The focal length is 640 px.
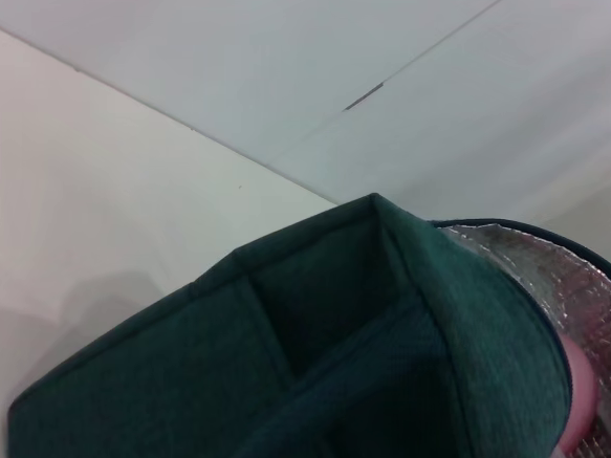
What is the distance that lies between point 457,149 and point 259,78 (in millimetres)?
415

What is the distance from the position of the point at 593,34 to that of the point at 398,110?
246 millimetres

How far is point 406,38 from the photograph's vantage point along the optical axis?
56.7 centimetres

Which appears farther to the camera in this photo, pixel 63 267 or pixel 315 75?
pixel 315 75

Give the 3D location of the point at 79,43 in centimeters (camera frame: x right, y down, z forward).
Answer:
(-14.4, -11.8, 41.1)

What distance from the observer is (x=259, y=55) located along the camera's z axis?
49.8 centimetres

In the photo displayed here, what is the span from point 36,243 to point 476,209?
0.98 meters

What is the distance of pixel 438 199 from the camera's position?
1.03 meters

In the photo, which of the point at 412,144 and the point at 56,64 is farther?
the point at 412,144

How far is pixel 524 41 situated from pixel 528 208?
75.3cm

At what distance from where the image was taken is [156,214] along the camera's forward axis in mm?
422

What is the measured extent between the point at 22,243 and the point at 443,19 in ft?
1.36

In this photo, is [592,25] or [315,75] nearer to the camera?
[315,75]

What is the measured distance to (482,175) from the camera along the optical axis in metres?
1.02

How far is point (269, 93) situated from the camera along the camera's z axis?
552mm

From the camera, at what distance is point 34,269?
0.29 metres

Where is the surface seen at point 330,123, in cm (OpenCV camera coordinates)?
(2.5, -10.7, 64.4)

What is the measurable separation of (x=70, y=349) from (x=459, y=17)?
1.469 feet

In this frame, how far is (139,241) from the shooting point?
15.20 inches

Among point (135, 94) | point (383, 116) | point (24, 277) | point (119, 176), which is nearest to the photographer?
point (24, 277)

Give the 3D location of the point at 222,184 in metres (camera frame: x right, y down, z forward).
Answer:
(-0.071, -0.038, 0.548)

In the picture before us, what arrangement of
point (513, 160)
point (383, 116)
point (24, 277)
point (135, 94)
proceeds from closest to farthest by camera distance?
point (24, 277), point (135, 94), point (383, 116), point (513, 160)

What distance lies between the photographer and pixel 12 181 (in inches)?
12.40
